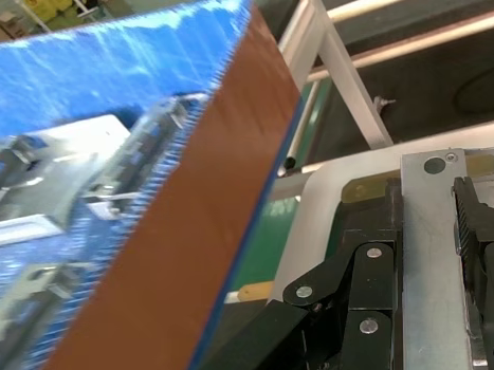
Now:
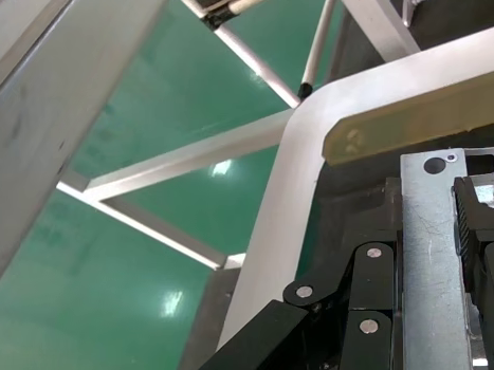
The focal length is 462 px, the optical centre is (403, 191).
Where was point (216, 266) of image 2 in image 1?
hidden
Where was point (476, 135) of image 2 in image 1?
hidden
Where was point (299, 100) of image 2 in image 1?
[284, 171]
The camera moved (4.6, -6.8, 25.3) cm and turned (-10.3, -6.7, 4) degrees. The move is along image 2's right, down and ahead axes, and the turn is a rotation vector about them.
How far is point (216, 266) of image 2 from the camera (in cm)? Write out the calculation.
In image 1: hidden, so can't triangulate
Estimated depth ≈ 107.4 cm
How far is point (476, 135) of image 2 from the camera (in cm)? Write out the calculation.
In image 1: hidden, so can't triangulate
Estimated depth ≈ 27.4 cm
